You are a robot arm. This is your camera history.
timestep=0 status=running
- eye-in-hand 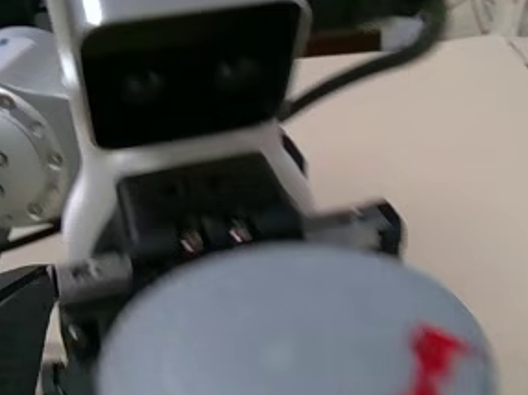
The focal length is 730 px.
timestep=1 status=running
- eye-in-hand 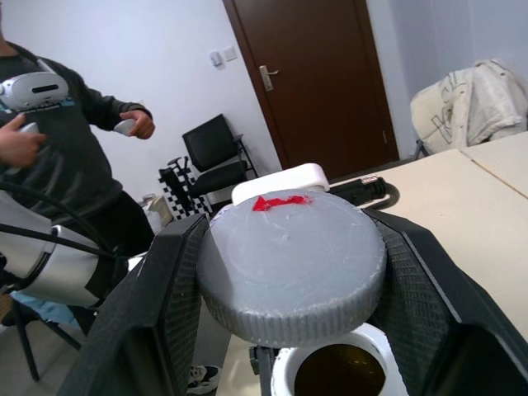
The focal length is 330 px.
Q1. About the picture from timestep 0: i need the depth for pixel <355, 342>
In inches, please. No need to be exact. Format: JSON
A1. {"value_in": 3}

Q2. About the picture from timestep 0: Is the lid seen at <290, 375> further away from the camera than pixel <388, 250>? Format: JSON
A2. {"value": false}

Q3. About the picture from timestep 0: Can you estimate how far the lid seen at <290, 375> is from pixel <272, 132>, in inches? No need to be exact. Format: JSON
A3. {"value_in": 4}

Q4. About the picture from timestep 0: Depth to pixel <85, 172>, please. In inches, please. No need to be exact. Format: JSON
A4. {"value_in": 7}

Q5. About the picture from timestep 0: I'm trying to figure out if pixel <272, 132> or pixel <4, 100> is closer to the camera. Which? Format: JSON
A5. {"value": "pixel <272, 132>"}

